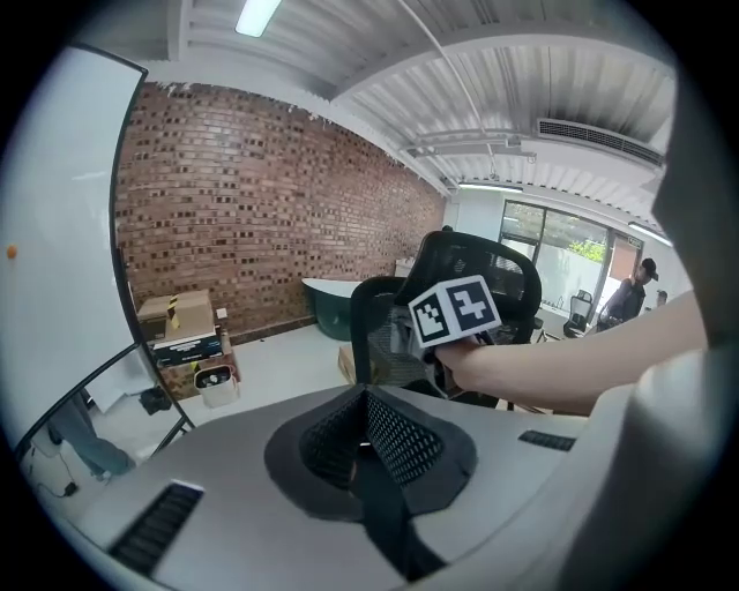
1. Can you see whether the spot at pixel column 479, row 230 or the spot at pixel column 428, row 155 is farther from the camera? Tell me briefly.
The spot at pixel column 479, row 230 is the more distant one.
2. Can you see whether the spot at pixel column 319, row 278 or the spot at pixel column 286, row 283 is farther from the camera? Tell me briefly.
The spot at pixel column 319, row 278 is the more distant one.
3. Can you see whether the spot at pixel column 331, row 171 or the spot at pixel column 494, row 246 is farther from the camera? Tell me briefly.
The spot at pixel column 331, row 171 is the more distant one.
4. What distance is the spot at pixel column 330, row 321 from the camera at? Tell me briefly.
Around 1.63 meters.
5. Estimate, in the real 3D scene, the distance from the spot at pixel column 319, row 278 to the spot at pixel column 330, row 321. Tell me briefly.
Just about 0.55 meters.
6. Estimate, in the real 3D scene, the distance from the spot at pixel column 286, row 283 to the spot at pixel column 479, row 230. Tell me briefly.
Just about 3.55 meters.
